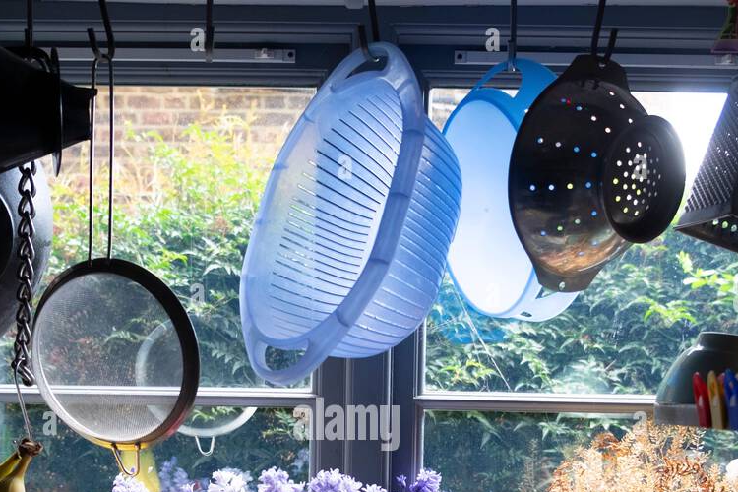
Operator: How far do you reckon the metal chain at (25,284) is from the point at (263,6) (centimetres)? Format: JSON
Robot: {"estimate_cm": 54}
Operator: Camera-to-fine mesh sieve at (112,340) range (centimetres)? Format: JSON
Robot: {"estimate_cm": 142}
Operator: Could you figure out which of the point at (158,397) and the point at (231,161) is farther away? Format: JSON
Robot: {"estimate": "point at (231,161)"}
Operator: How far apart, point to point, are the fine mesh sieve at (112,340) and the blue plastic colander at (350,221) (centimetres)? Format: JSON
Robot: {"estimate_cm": 24}
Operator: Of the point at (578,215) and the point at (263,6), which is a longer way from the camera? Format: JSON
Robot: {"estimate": "point at (263,6)"}
